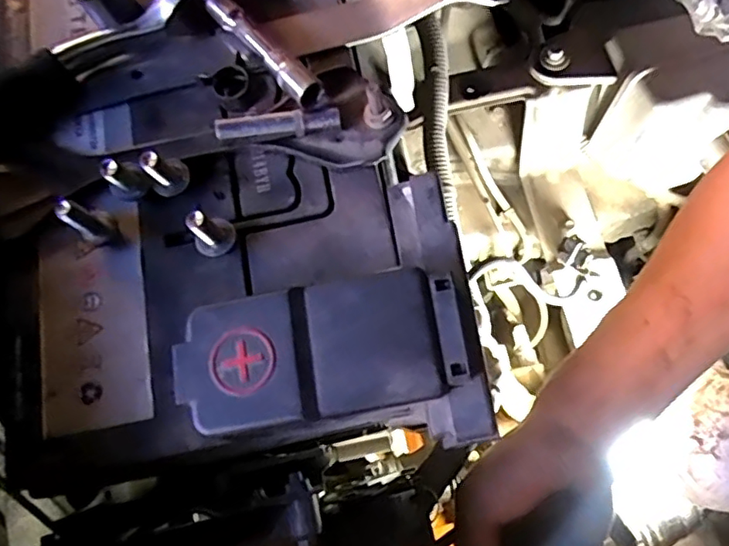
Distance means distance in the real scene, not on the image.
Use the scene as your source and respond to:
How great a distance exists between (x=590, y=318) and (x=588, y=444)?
20.8 centimetres

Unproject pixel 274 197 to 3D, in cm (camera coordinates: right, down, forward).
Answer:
(-3.8, -3.2, 25.8)

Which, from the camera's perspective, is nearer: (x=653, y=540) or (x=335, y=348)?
(x=335, y=348)

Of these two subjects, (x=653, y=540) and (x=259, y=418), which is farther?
(x=653, y=540)

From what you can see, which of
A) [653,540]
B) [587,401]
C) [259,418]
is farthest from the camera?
[653,540]

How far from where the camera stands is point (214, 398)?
197 mm

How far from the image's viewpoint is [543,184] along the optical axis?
1.813 ft

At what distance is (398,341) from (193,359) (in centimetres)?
6.8

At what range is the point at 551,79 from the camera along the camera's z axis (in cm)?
47.4

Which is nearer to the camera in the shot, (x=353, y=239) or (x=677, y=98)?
(x=353, y=239)

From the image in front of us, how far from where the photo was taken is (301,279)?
9.71 inches

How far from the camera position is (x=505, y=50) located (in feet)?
1.78

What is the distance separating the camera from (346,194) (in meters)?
0.25

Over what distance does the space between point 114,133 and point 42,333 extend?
3.63 inches

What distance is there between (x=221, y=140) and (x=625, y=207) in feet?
1.55

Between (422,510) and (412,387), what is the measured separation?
0.456 ft

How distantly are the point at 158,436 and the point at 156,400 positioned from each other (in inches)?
0.55

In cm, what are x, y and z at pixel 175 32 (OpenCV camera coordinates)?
(-8.4, -10.9, 27.5)

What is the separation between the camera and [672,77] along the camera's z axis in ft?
1.45

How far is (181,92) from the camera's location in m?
0.28

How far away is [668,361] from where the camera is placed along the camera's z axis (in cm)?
31.3

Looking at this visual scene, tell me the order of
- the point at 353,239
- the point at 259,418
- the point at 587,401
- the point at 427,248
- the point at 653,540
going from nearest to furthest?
1. the point at 259,418
2. the point at 427,248
3. the point at 353,239
4. the point at 587,401
5. the point at 653,540

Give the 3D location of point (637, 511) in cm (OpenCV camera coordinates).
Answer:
(21.1, 18.5, 44.1)
